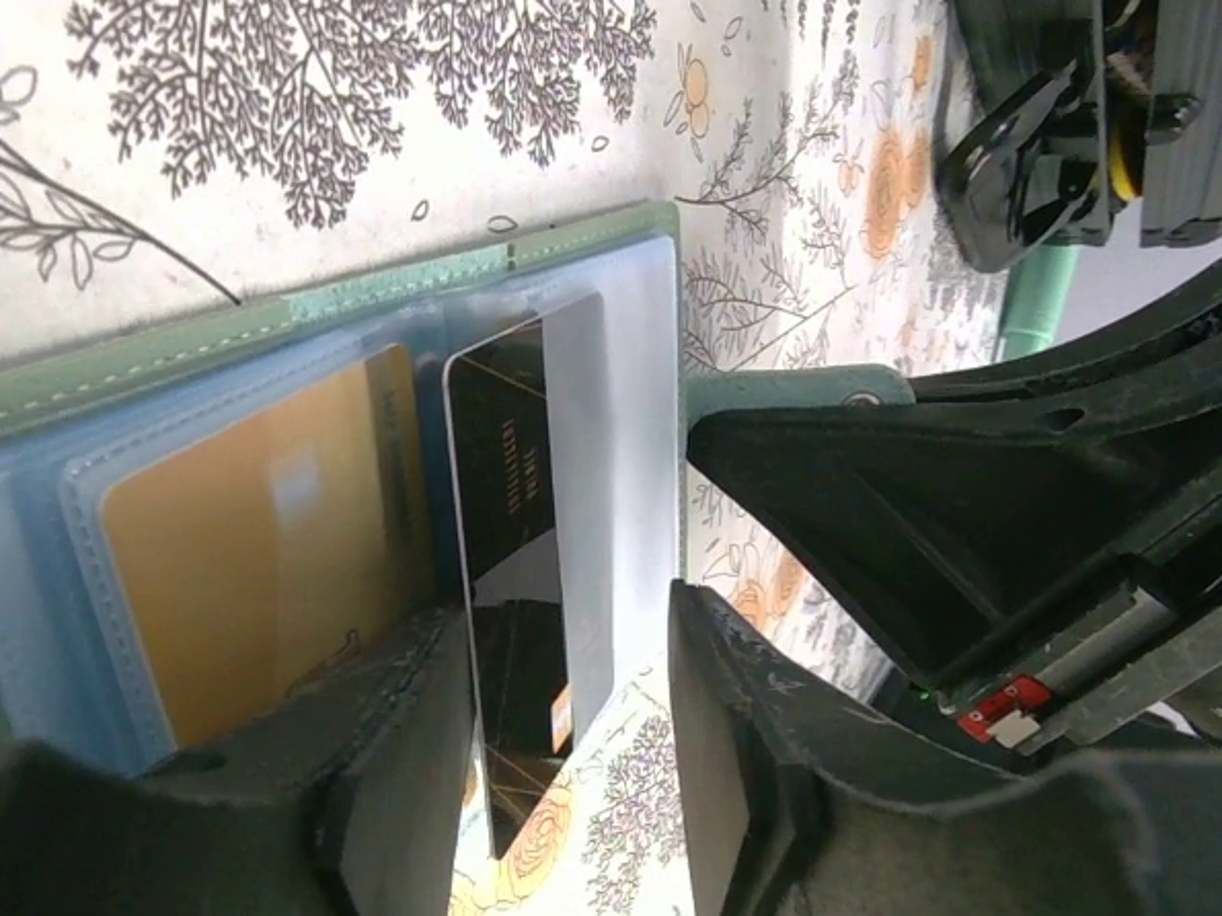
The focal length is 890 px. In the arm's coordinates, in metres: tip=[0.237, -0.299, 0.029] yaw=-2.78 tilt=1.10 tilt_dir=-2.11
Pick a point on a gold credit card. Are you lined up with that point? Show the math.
Gold credit card: pixel (268, 526)
Spot straight below the gripper: (543, 596)
Gap right in the image ≈ -0.052 m
Gap up in the image ≈ 0.026 m
Image right, in the arm's axes = (cos(yaw), sin(yaw)) = (cos(-2.78), sin(-2.78)) = (-0.935, -0.354)
Image up, in the arm's axes = (-sin(yaw), cos(yaw)) = (0.354, -0.935)
Move = gap right × image right + gap up × image up = -0.052 × (-0.935, -0.354) + 0.026 × (0.354, -0.935) = (0.058, -0.006) m
Target = tip + move = (0.237, -0.299) + (0.058, -0.006) = (0.295, -0.305) m
Distance to move = √(0.058² + (-0.006)²) = 0.058 m
Lined up (within 0.02 m)? 0.058 ≥ 0.02, so no
